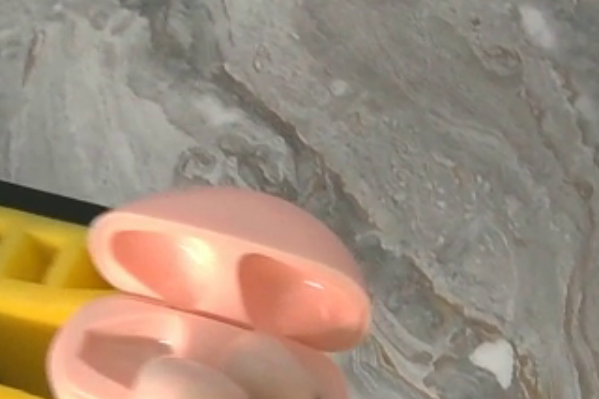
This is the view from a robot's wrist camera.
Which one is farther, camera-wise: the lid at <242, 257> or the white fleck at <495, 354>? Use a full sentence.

In terms of distance to the camera, between the lid at <242, 257> and the white fleck at <495, 354> the larger belongs to the white fleck.

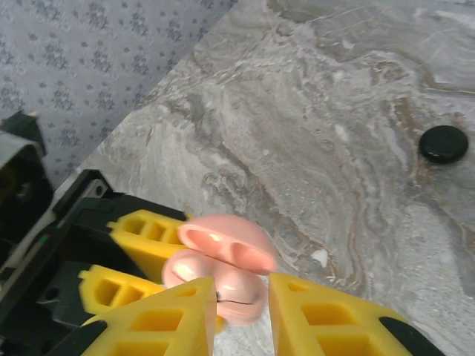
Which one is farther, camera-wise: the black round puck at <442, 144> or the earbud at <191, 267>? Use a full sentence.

In terms of distance to the camera, between the black round puck at <442, 144> and the earbud at <191, 267> the larger belongs to the black round puck.

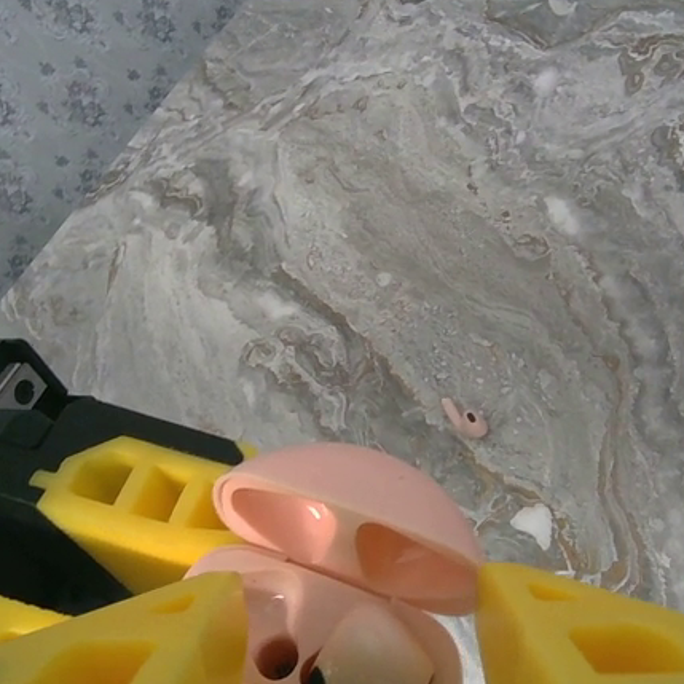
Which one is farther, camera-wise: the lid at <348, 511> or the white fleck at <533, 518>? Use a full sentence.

In terms of distance to the camera, between the lid at <348, 511> and the white fleck at <533, 518> the larger belongs to the white fleck.

